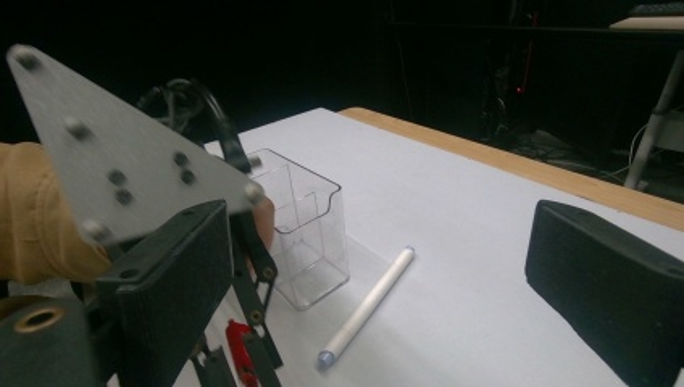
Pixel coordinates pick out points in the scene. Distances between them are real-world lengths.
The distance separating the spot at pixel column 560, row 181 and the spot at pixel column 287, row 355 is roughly 17.2 inches.
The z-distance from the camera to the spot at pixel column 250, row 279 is 7.0 inches.
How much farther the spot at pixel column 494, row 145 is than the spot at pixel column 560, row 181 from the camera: 58.7 inches.
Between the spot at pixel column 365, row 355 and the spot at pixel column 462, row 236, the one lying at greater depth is the spot at pixel column 462, row 236.
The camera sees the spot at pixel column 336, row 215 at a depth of 11.4 inches.
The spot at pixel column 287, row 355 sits 10.7 inches from the camera.
